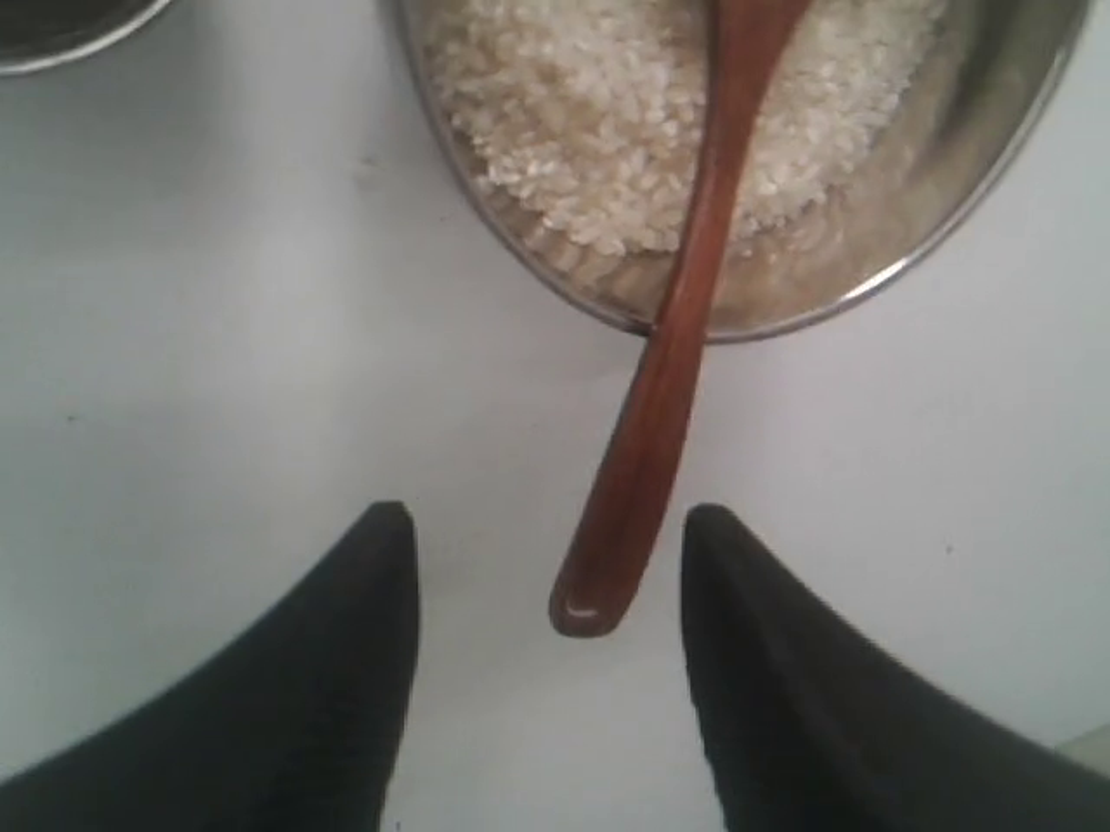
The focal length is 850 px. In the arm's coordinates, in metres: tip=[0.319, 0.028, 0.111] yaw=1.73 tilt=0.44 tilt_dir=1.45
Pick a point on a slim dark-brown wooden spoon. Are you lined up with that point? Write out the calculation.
Slim dark-brown wooden spoon: pixel (666, 373)
Going straight down, the gripper lands at: (363, 317)
Error right in the picture ≈ 0.036 m
Error up in the picture ≈ 0.016 m (as if seen from straight overhead; perspective puts the point's pixel below the landing spot)
Picture right, in the arm's axes = (cos(yaw), sin(yaw)) = (cos(1.73), sin(1.73)) = (-0.159, 0.987)
Picture up, in the arm's axes = (-sin(yaw), cos(yaw)) = (-0.987, -0.159)
Move = error right × picture right + error up × picture up = 0.036 × (-0.159, 0.987) + 0.016 × (-0.987, -0.159) = (-0.022, 0.033) m
Target = tip + move = (0.319, 0.028) + (-0.022, 0.033) = (0.297, 0.061) m
Length of the move = √((-0.022)² + 0.033²) = 0.040 m
Lined up (within 0.02 m)? 0.040 ≥ 0.02, so no
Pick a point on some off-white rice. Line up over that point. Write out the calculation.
Off-white rice: pixel (573, 103)
Going straight down, the gripper lands at: (363, 317)
Error right in the picture ≈ 0.030 m
Error up in the picture ≈ 0.058 m
Picture right, in the arm's axes = (cos(yaw), sin(yaw)) = (cos(1.73), sin(1.73)) = (-0.159, 0.987)
Picture up, in the arm's axes = (-sin(yaw), cos(yaw)) = (-0.987, -0.159)
Move = error right × picture right + error up × picture up = 0.030 × (-0.159, 0.987) + 0.058 × (-0.987, -0.159) = (-0.062, 0.020) m
Target = tip + move = (0.319, 0.028) + (-0.062, 0.020) = (0.257, 0.048) m
Length of the move = √((-0.062)² + 0.020²) = 0.065 m
Lined up before moving (within 0.02 m)? 0.065 ≥ 0.02, so no
